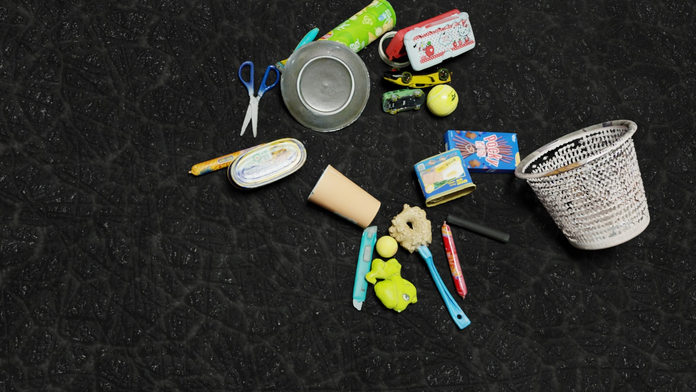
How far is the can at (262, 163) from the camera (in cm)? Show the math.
Edges: (229, 179), (305, 147)
Real span ≈ 15.3 cm
Span in pixels = √((305 − 229)² + (179 − 147)²) = 82 px
Focal length ≈ 500 px
Depth = focal length × real span ÷ span in pixels = 500 × 15.3 ÷ 82 = 93.3 cm
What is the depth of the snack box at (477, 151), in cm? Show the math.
Edges: (445, 149), (519, 153)
Real span ≈ 15.4 cm
Span in pixels = √((519 − 445)² + (153 − 149)²) = 74 px
Depth = focal length × real span ÷ span in pixels = 500 × 15.4 ÷ 74 = 104.1 cm
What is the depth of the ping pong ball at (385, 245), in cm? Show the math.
Edges: (375, 246), (398, 246)
Real span ≈ 4.3 cm
Span in pixels = 398 − 375 = 23 px
Depth = focal length × real span ÷ span in pixels = 500 × 4.3 ÷ 23 = 93.5 cm
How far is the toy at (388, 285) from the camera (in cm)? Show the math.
Edges: (374, 259), (406, 307)
Real span ≈ 10.7 cm
Span in pixels = √((406 − 374)² + (307 − 259)²) = 58 px
Depth = focal length × real span ÷ span in pixels = 500 × 10.7 ÷ 58 = 92.2 cm
